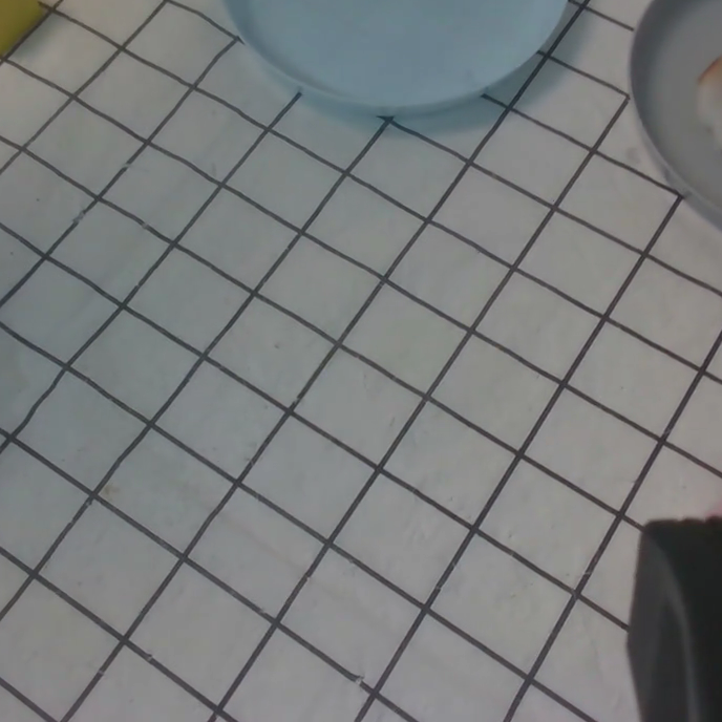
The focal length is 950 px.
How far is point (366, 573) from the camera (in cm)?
40.3
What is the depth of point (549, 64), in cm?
50.4
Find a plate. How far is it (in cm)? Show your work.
Position in the image: (393, 41)
Edges: (242, 40), (546, 40)
Apparent size = 546 − 242 = 304 px
Actual size ≈ 15.8 cm
Depth = focal length × actual size / apparent size = 950 × 15.8 / 304 = 49.4 cm
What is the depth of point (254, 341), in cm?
44.5
